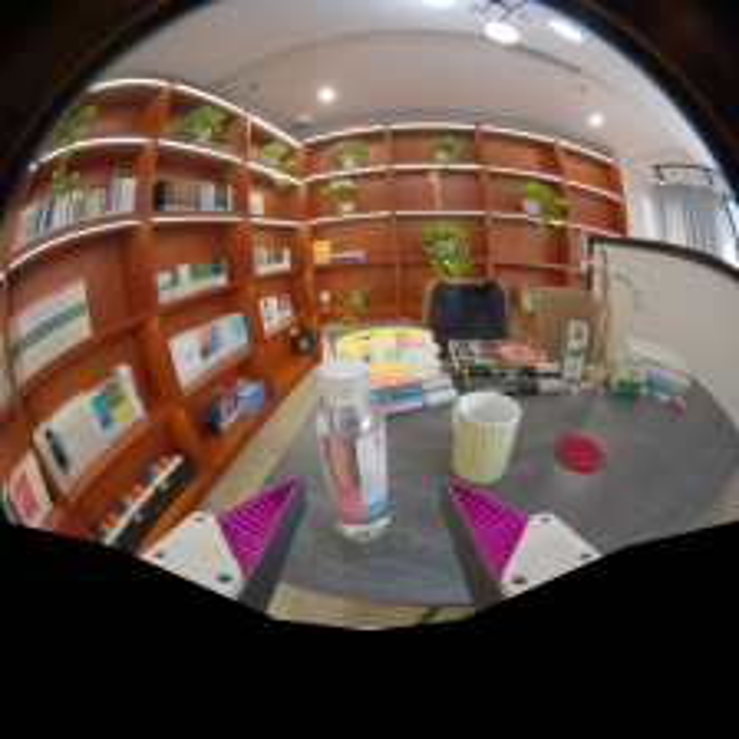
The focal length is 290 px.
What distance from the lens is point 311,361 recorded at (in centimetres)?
272.7

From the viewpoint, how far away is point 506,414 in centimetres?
34.1

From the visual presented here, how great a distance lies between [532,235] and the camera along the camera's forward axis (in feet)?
6.615

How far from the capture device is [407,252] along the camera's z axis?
7.671 feet

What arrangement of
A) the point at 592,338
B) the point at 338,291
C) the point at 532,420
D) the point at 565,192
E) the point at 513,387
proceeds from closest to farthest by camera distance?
the point at 532,420
the point at 513,387
the point at 592,338
the point at 565,192
the point at 338,291

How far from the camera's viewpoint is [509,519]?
9.5cm

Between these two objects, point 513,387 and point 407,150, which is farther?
point 407,150

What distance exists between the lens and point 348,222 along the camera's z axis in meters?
2.336

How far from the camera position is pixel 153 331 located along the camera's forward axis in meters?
0.994

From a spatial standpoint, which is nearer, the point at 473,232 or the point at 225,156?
the point at 225,156

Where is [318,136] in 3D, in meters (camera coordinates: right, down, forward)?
(-0.469, -2.045, 1.891)

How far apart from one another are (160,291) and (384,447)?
144.2 cm

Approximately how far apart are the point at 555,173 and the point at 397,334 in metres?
2.563

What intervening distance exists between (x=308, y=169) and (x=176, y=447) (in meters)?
2.433

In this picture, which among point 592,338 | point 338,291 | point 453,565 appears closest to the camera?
point 453,565

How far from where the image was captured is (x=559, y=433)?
1.297 ft

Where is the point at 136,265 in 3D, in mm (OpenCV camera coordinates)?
(-1048, -457, 889)

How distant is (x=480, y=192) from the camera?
1981 millimetres

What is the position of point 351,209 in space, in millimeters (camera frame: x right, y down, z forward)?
(-172, -1362, 2213)

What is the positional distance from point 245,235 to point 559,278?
254.9 centimetres

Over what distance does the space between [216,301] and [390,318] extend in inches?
59.18

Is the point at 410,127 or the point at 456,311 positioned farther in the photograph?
the point at 410,127

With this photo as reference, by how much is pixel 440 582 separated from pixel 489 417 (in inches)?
8.76
